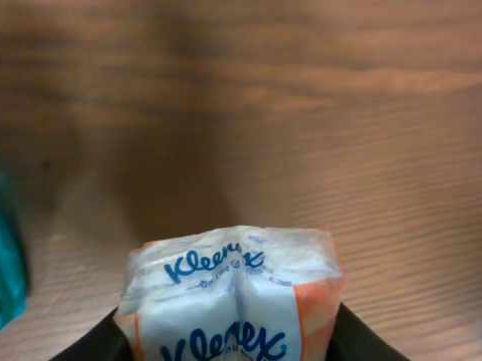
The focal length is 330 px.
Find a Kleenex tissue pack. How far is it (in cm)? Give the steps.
Location: (230, 296)
Edge pixels: (124, 293), (338, 293)
Apparent size = 338 - 124 = 214 px
Actual size ≈ 4.4 cm
Depth = focal length × actual size / apparent size = 330 × 4.4 / 214 = 6.8 cm
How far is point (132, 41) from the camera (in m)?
0.17
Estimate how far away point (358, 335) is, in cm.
6.2
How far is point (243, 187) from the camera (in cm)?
17.8
